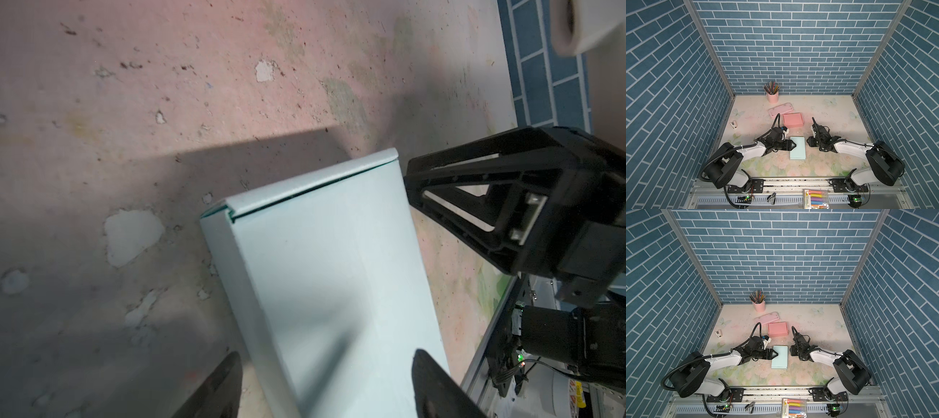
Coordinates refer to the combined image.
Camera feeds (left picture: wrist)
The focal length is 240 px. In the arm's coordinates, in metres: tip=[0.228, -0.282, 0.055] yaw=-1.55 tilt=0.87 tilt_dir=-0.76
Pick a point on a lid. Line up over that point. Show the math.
Lid: at (313, 181)
Where the gripper would land: (318, 360)
Offset right in the picture ~ -0.005 m
Offset up in the picture ~ 0.066 m
Picture right, in the arm's axes = (cos(yaw), sin(yaw)) = (cos(-1.55), sin(-1.55)) = (0.021, -1.000)
Picture up, in the arm's axes = (-sin(yaw), cos(yaw)) = (1.000, 0.021)
Move = offset right * picture right + offset up * picture up = -0.005 * (0.021, -1.000) + 0.066 * (1.000, 0.021) = (0.066, 0.006) m
Target = tip + move = (0.228, -0.282) + (0.066, 0.006) = (0.294, -0.276) m
Distance to move = sqrt(0.066**2 + 0.006**2) = 0.066 m
Lined up before the move (within 0.02 m)? 0.066 >= 0.02, so no
